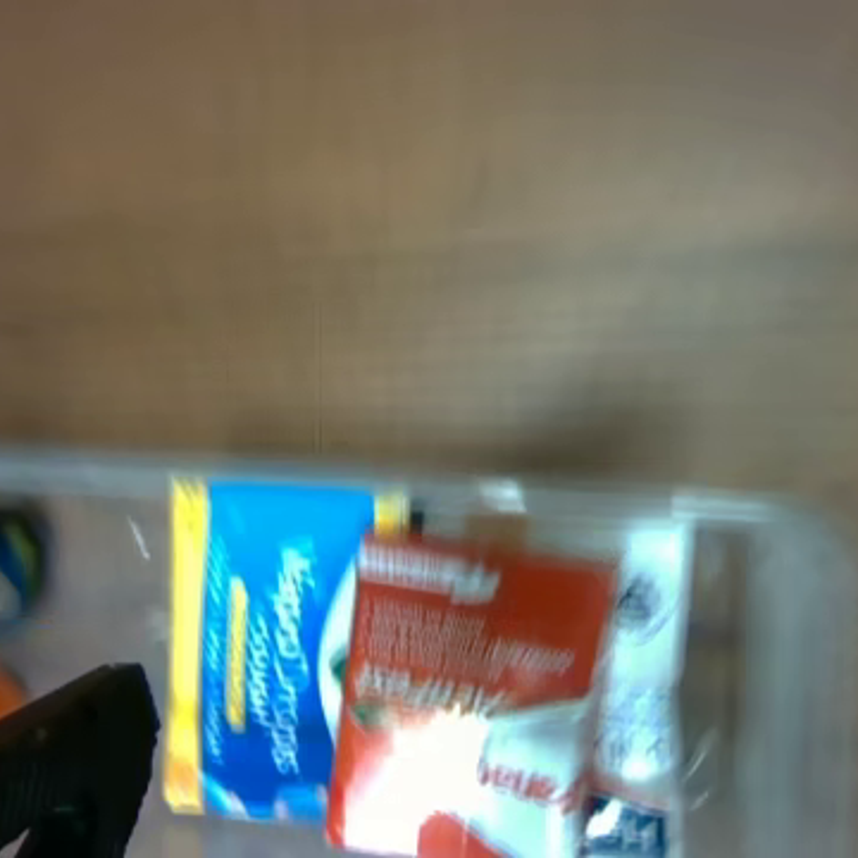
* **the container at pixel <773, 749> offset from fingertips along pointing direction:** 0.115 meters
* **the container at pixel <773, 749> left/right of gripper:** right
